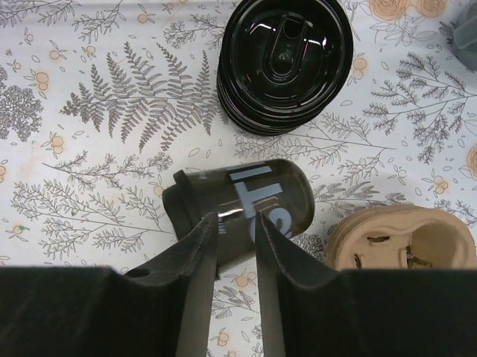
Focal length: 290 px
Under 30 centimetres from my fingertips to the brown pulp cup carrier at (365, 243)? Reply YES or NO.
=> YES
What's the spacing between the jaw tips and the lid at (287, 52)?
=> 13.5 centimetres
